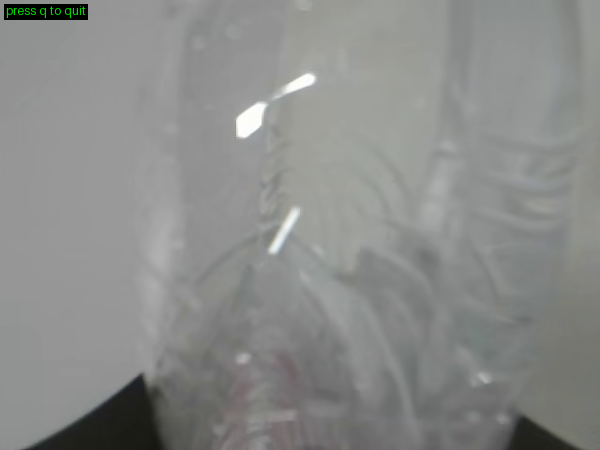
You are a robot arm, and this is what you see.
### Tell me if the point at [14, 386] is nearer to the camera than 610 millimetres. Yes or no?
Yes

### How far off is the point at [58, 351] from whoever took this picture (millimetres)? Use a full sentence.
The estimated depth of the point at [58, 351] from the camera is 315 millimetres.

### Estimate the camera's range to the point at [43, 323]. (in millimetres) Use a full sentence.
The depth of the point at [43, 323] is 316 millimetres.

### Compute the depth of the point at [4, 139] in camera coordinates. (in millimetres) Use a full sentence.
The distance between the camera and the point at [4, 139] comes out to 322 millimetres.

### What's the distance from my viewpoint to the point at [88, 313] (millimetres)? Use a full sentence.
The range from the camera to the point at [88, 313] is 315 millimetres.

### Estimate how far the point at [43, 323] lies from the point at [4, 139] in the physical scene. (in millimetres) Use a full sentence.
As the crow flies, the point at [4, 139] to the point at [43, 323] is 129 millimetres.

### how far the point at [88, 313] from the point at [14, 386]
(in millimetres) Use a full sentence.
Measured in 3D, the distance from the point at [88, 313] to the point at [14, 386] is 69 millimetres.

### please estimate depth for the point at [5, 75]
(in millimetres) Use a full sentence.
Along the camera's viewing axis, the point at [5, 75] is 325 millimetres out.

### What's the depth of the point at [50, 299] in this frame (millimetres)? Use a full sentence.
The z-distance from the camera to the point at [50, 299] is 316 millimetres.

